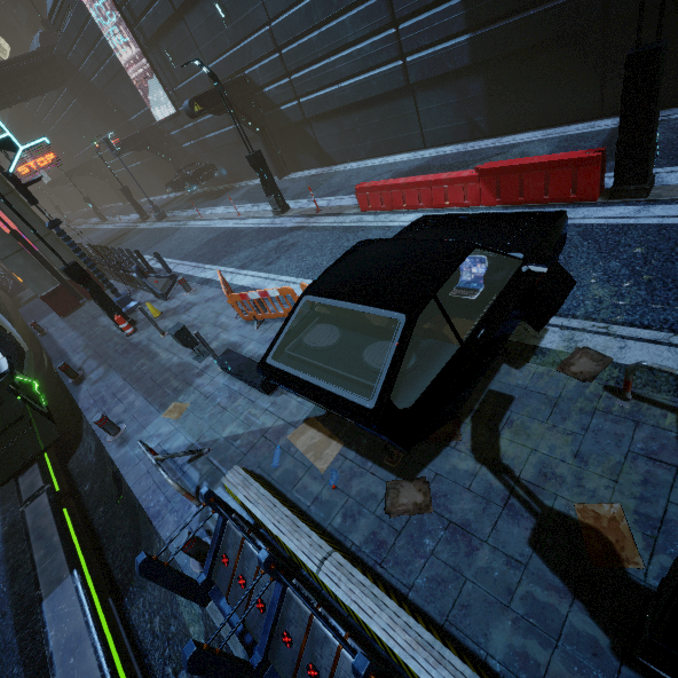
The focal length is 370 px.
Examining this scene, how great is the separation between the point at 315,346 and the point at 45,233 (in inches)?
657

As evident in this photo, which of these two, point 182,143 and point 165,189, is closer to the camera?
point 182,143

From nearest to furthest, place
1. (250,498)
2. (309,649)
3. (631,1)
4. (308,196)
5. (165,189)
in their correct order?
(309,649) < (250,498) < (631,1) < (308,196) < (165,189)

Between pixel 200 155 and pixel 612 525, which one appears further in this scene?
pixel 200 155

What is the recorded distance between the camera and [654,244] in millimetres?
6100

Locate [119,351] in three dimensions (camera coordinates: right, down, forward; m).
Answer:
(-6.68, 0.38, 11.29)

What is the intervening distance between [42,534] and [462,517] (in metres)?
7.83

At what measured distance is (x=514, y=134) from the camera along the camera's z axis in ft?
40.4

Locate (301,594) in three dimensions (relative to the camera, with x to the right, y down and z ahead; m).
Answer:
(-0.32, 2.25, 3.19)

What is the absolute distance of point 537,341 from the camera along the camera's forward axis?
551 centimetres

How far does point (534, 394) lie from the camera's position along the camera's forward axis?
4882mm

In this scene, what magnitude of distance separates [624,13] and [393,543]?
13.0 m

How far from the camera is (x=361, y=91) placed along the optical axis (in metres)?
14.7

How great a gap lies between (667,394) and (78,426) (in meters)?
12.7

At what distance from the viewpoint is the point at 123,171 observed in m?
37.0

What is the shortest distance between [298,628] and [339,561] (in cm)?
69

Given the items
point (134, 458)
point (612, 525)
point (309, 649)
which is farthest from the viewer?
point (134, 458)

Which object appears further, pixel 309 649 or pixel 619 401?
pixel 619 401

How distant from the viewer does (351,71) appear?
47.5 ft

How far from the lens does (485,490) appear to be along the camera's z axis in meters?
4.21

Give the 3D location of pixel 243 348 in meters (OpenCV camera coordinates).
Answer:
(-2.24, 0.23, 8.63)

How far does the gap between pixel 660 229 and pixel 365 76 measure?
40.3 feet

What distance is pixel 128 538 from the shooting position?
22.2ft
